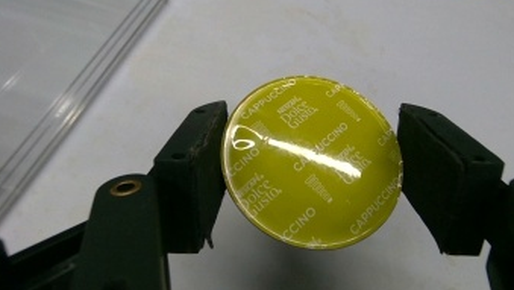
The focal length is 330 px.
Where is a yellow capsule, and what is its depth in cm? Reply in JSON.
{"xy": [311, 161], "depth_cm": 8.5}
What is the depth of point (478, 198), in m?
0.070
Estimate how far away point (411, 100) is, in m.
0.195
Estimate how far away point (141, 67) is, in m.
0.187
